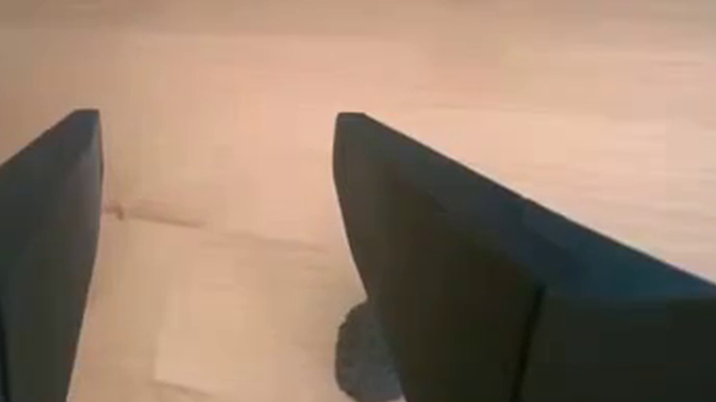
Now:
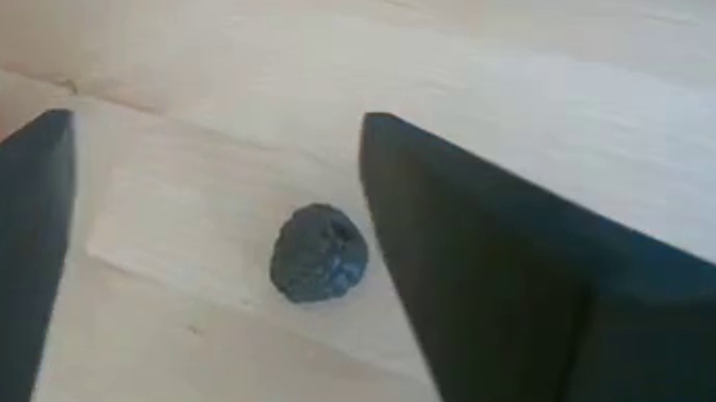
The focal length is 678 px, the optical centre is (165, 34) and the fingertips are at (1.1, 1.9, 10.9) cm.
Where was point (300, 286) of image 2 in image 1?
[366, 387]
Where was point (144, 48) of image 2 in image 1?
[180, 164]
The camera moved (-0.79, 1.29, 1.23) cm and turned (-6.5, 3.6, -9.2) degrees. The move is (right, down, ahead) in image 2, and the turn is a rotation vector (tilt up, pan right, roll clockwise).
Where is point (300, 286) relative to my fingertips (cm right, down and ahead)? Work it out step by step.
Same point in image 1: (366, 387)
Lens distortion: small
Without the rotation = (366, 387) rotated by (6.5, -3.6, 9.2) degrees = (263, 313)
Disparity in x = 263 - 300 = -37 px
Pixels from centre = 263 - 165 = 98 px
Depth = (focal length * move right - pixels from centre * move ahead) / disparity = (678 * (-0.79) - 98 * 1.23) / (-37) = (-535.62 - 120.54) / (-37) = -656.16 / (-37) = 17.7 cm
Right of the camera = (x - centre x) * depth / focal length = (300 - 165) * 17.7 / 678 = 3.5 cm
Down from the camera = (y - centre y) * depth / focal length = (286 - 34) * 17.7 / 678 = 6.6 cm
Offset = (right, down, depth) - fingertips = (3.5, 6.6, 17.7) - (1.1, 1.9, 10.9) = (2.4, 4.7, 6.8) cm
Would closing now pinch that exact spot? no
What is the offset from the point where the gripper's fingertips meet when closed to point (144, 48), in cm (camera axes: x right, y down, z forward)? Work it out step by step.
Same point in image 1: (180, 164)
Lens distortion: small
Without the rotation = (180, 164) rotated by (6.5, -3.6, 9.2) degrees = (123, 83)
Disparity in y = 83 - 48 = 35 px
Pixels from centre = 83 - 34 = 49 px
Depth = (focal length * move down - pixels from centre * move ahead) / disparity = (678 * 1.29 - 49 * 1.23) / 35 = (874.62 - 60.27) / 35 = 814.35 / 35 = 23.3 cm
Right of the camera = (x - centre x) * depth / focal length = (144 - 165) * 23.3 / 678 = -0.7 cm
Down from the camera = (y - centre y) * depth / focal length = (48 - 34) * 23.3 / 678 = 0.5 cm
Offset = (right, down, depth) - fingertips = (-0.7, 0.5, 23.3) - (1.1, 1.9, 10.9) = (-1.8, -1.4, 12.4) cm
Would closing now pinch that exact spot? no
